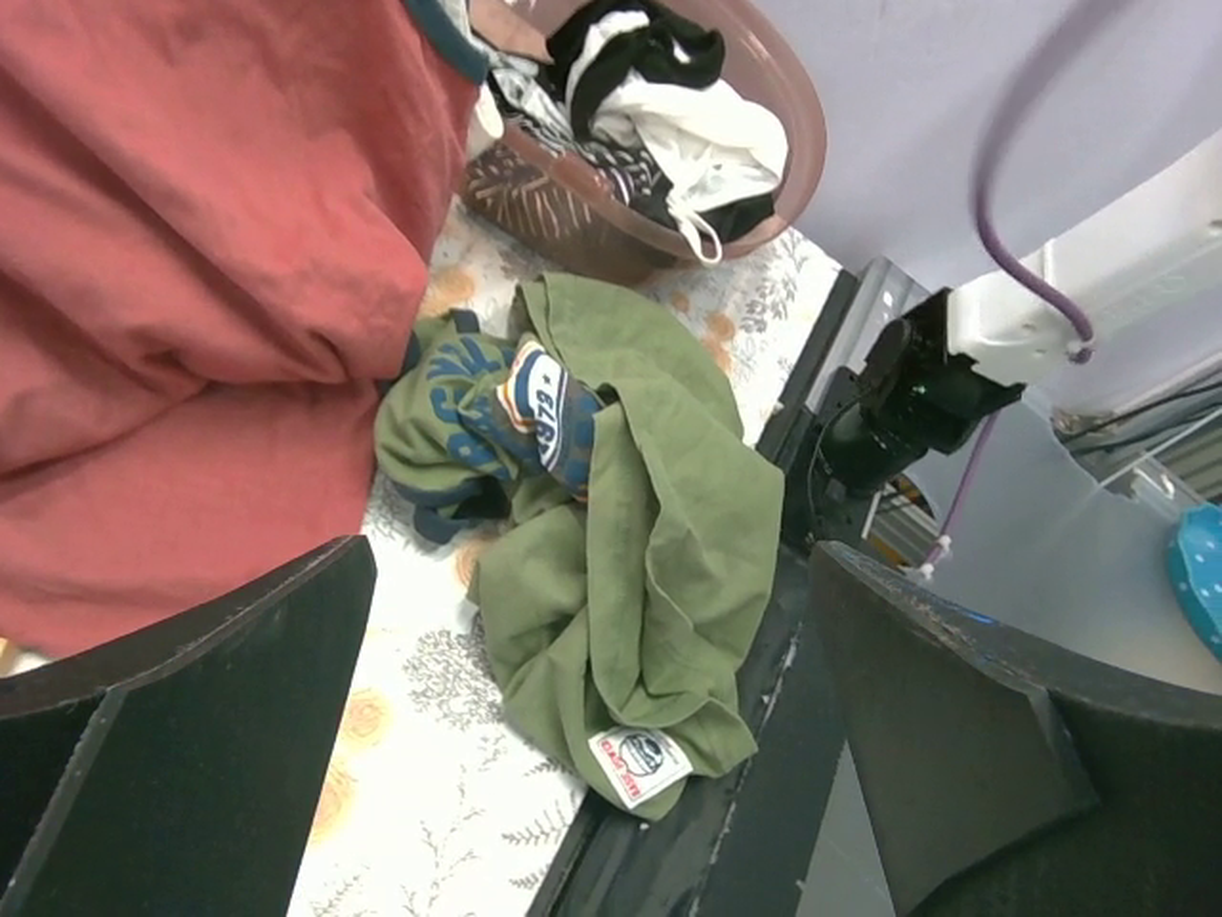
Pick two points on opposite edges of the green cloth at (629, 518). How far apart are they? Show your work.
Actual size ≈ 29.8 cm
Edge pixels: (599, 793), (653, 302)
Size in the image = √((653 - 599)² + (793 - 302)²) = 494 px
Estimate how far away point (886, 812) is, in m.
0.111
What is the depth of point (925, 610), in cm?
10.2
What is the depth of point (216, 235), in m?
0.327
